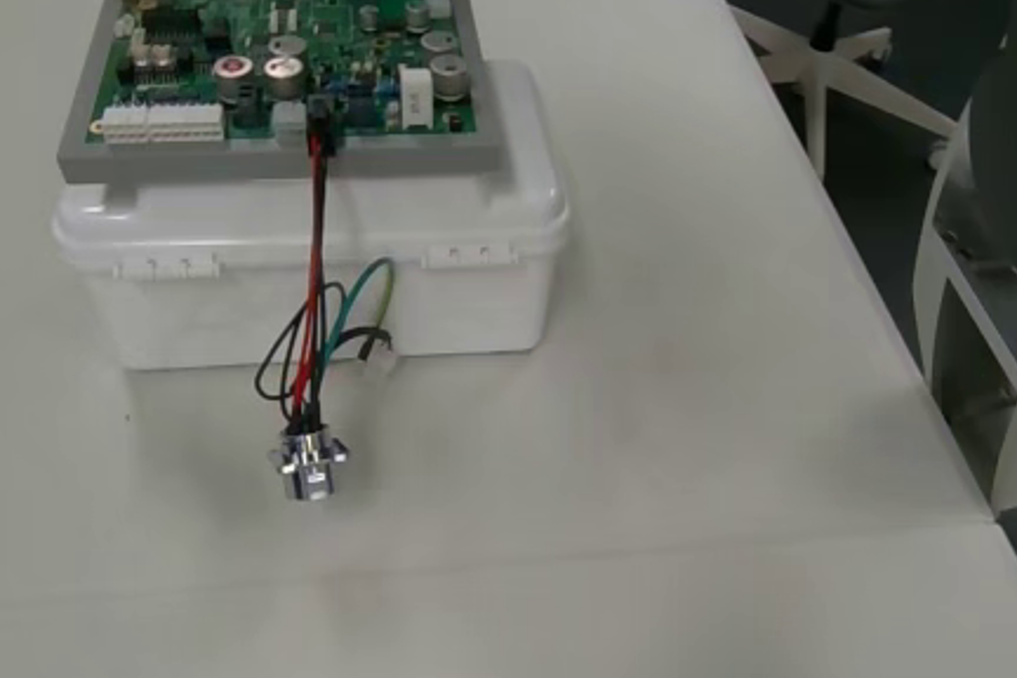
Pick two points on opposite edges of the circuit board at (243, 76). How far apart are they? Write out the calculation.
Physical size ≈ 19.3 cm
Edge pixels: (83, 76), (486, 76)
Size in pixels = 486 - 83 = 403 px
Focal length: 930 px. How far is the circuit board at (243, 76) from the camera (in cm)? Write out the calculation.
Depth = focal length * physical size / size in pixels = 930 * 19.3 / 403 = 44.5 cm
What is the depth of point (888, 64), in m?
2.261
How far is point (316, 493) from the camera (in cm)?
41.7
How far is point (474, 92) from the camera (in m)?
0.456
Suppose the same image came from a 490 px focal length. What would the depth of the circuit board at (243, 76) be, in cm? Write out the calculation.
Depth = focal length * physical size / size in pixels = 490 * 19.3 / 403 = 23.5 cm
